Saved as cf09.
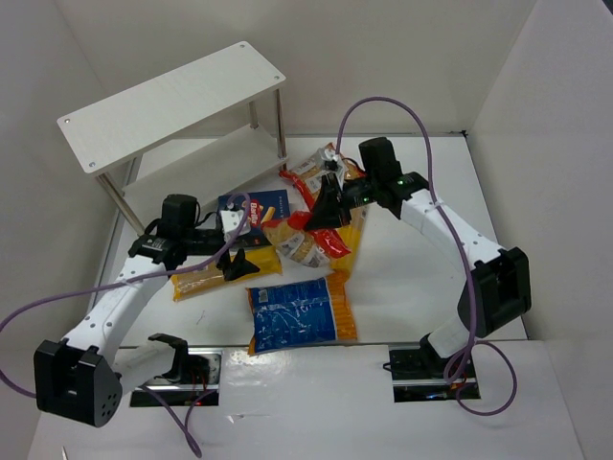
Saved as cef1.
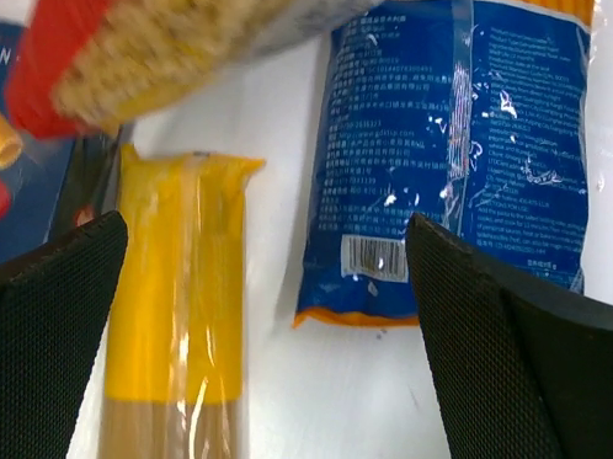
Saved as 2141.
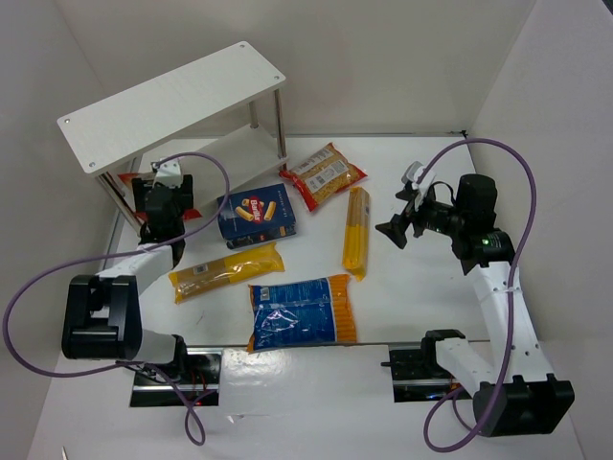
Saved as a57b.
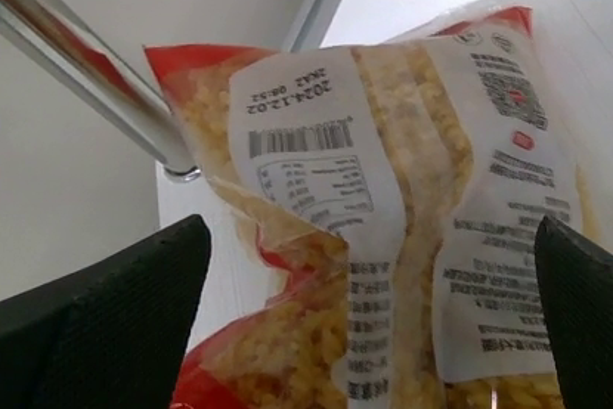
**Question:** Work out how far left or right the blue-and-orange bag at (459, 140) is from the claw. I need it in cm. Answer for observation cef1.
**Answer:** 10.6 right

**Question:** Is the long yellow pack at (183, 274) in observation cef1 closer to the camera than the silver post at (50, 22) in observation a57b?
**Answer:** no

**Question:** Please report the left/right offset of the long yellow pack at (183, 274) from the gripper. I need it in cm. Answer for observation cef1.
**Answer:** 5.0 left

